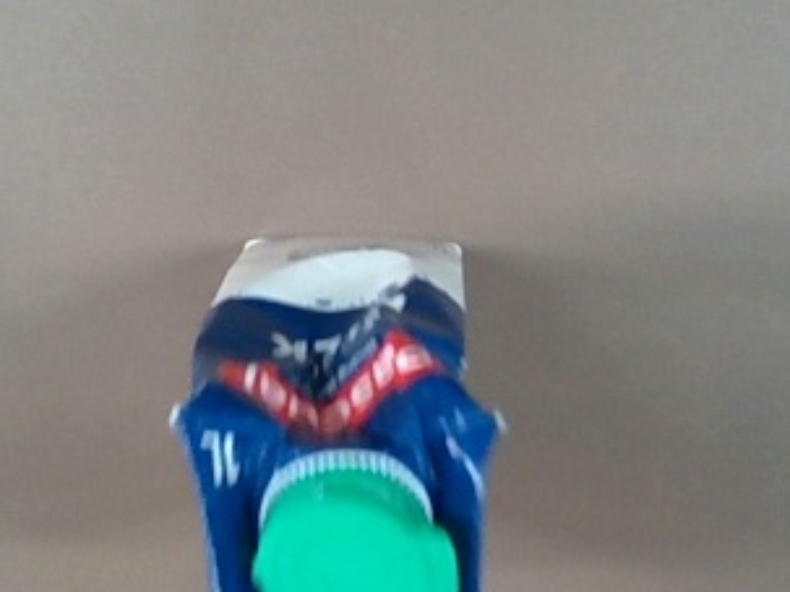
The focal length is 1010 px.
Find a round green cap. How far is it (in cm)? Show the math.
Location: (358, 572)
Endpoints: (259, 551), (454, 551)
Span in pixels = 454 - 259 = 195 px
Physical span ~ 3.4 cm
Depth = focal length * physical span / span in pixels = 1010 * 3.4 / 195 = 17.6 cm
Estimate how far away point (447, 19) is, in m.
0.32
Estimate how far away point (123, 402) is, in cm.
37.0
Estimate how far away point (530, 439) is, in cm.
36.7
